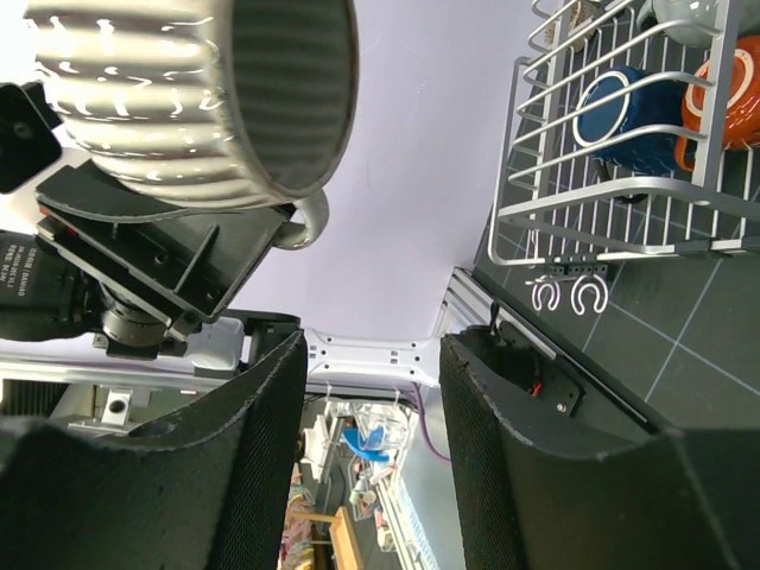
hmm, the blue cup @ (647, 154)... left of my hand or right? Reply in plain English. Pretty sure it's right.
Compute the lateral displacement of the orange cup @ (734, 131) from the center of the fingertips. Use centimetres. Reply in plain English. For the orange cup @ (734, 131): 27.2 centimetres to the right.
What is the depth gap between the gripper fingertips and the blue cup @ (647, 154), along the approach direction only in centimetres? Reply in plain English. I'd say 29.1 centimetres.
What is the forward (approach-axis) distance from the jaw tips to the orange cup @ (734, 131) in centimetres? Reply in plain English. Something like 23.6 centimetres.
